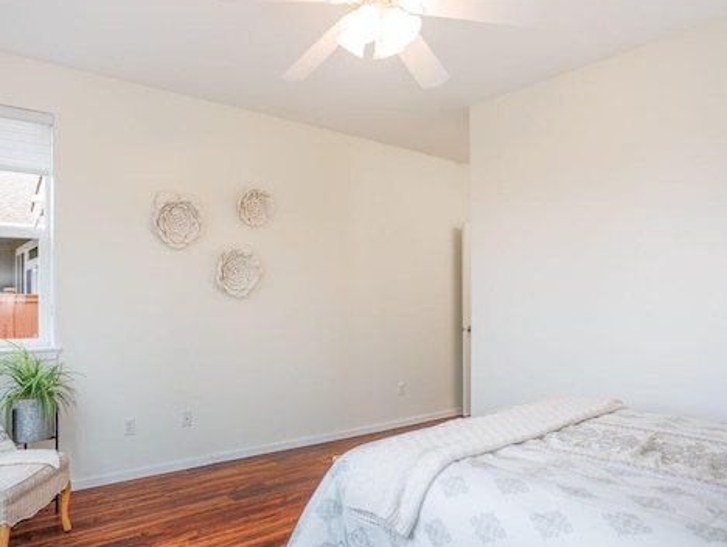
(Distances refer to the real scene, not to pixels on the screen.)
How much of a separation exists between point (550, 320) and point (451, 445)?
1962 mm

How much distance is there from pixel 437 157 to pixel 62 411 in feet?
12.5

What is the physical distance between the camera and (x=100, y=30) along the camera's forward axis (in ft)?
9.36

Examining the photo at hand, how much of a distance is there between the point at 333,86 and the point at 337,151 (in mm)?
1010

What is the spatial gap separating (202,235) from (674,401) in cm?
309

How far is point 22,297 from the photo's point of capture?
3.23m

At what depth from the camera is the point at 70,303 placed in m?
3.25

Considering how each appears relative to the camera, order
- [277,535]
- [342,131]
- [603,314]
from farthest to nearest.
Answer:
[342,131], [603,314], [277,535]

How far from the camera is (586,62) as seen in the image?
3.27 meters

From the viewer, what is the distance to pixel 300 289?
4.30 metres

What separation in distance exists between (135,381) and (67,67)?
1.99 metres

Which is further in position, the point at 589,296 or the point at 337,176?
the point at 337,176

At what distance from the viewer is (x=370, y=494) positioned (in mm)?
1595

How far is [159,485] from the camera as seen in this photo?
330 cm

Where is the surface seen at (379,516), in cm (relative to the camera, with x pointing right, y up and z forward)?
(5, -72, 154)

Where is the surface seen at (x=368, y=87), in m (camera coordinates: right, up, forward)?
(0.03, 1.21, 3.60)

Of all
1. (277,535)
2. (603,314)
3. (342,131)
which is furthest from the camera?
(342,131)

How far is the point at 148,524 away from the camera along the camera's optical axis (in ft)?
8.93

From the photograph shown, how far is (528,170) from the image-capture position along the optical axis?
360 cm

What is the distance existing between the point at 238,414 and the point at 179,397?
1.58ft

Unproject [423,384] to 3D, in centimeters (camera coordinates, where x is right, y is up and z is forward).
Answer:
(57, -107, 511)

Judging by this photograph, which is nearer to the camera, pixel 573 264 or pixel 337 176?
pixel 573 264

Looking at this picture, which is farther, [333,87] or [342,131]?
[342,131]
